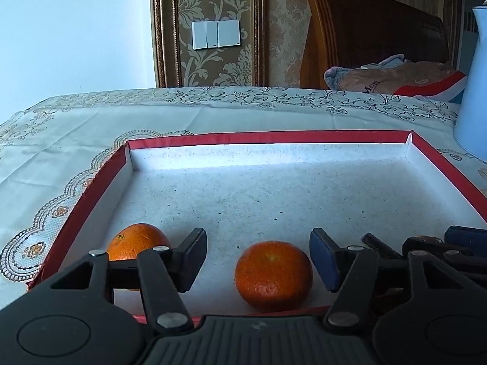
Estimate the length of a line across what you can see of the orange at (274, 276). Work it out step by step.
True span: about 4.4 cm
Edges: (234, 276), (313, 276)
Span in pixels = 313 - 234 = 79 px
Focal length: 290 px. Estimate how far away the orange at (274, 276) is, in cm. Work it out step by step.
Distance = focal length * true span / span in pixels = 290 * 4.4 / 79 = 16.2 cm
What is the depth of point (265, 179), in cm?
27.7
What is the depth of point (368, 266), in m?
0.084
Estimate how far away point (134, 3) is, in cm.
70.8
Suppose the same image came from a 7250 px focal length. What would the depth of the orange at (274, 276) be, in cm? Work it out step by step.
Distance = focal length * true span / span in pixels = 7250 * 4.4 / 79 = 403.8 cm
